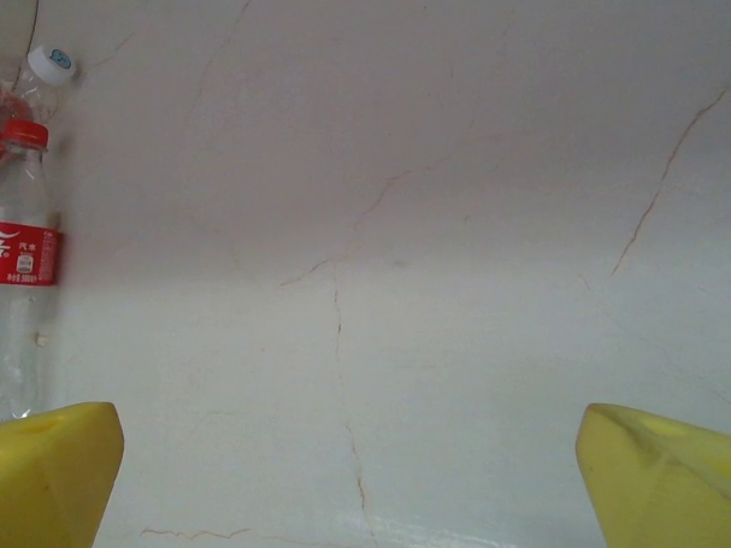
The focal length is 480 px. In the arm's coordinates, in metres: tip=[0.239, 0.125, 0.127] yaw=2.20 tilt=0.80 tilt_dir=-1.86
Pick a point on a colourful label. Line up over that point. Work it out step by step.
Colourful label: at (10, 253)
Where the gripper would land: (500, 377)
Gap right in the image ≈ -0.341 m
Gap up in the image ≈ 0.072 m
Image right, in the arm's axes = (cos(yaw), sin(yaw)) = (cos(2.20), sin(2.20)) = (-0.589, 0.808)
Image up, in the arm's axes = (-sin(yaw), cos(yaw)) = (-0.808, -0.589)
Move = gap right × image right + gap up × image up = -0.341 × (-0.589, 0.808) + 0.072 × (-0.808, -0.589) = (0.143, -0.318) m
Goal = tip + move = (0.239, 0.125) + (0.143, -0.318) = (0.382, -0.193) m
Length of the move = √(0.143² + (-0.318)²) = 0.349 m
Already lined up (within 0.02 m)? 0.349 ≥ 0.02, so no
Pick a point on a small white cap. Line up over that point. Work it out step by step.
Small white cap: at (49, 63)
Where the gripper would land: (500, 377)
Gap right in the image ≈ -0.336 m
Gap up in the image ≈ 0.228 m
Image right, in the arm's axes = (cos(yaw), sin(yaw)) = (cos(2.20), sin(2.20)) = (-0.589, 0.808)
Image up, in the arm's axes = (-sin(yaw), cos(yaw)) = (-0.808, -0.589)
Move = gap right × image right + gap up × image up = -0.336 × (-0.589, 0.808) + 0.228 × (-0.808, -0.589) = (0.014, -0.406) m
Goal = tip + move = (0.239, 0.125) + (0.014, -0.406) = (0.253, -0.281) m
Length of the move = √(0.014² + (-0.406)²) = 0.406 m
Already lined up (within 0.02 m)? 0.406 ≥ 0.02, so no
